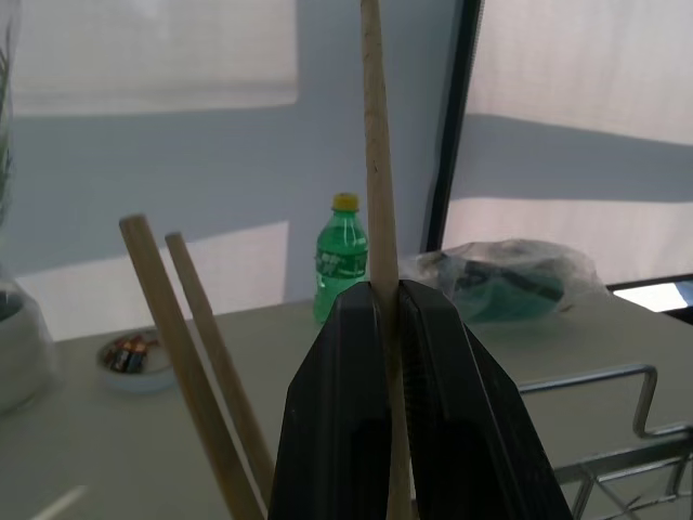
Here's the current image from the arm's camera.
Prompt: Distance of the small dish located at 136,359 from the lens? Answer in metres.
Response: approximately 0.419 m

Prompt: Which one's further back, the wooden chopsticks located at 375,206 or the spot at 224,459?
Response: the spot at 224,459

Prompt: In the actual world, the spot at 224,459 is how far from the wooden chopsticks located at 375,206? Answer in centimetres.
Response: approximately 8.4 cm

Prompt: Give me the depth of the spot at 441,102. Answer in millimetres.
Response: approximately 847 mm

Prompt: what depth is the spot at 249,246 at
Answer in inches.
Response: approximately 29.2 in

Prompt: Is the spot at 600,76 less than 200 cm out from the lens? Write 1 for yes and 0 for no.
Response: 1

